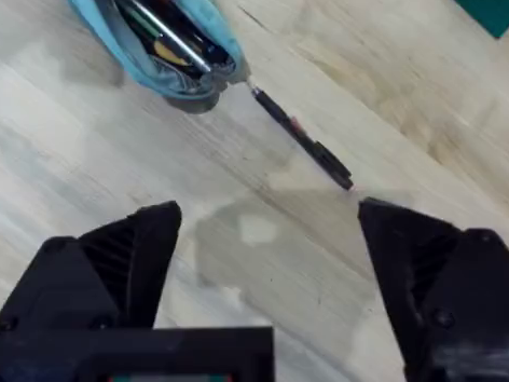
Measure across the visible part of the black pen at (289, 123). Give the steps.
Actual span ≈ 14.3 cm
Opposite edges: (248, 82), (352, 186)
Span in pixels = √((352 − 248)² + (186 − 82)²) = 147 px
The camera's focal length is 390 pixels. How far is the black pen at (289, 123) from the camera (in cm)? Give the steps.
Depth = focal length × actual span ÷ span in pixels = 390 × 14.3 ÷ 147 = 37.9 cm
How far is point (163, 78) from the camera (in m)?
0.31
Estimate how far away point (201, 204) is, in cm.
38.2
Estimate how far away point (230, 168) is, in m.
0.38
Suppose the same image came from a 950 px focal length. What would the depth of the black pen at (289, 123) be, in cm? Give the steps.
Depth = focal length × actual span ÷ span in pixels = 950 × 14.3 ÷ 147 = 92.4 cm
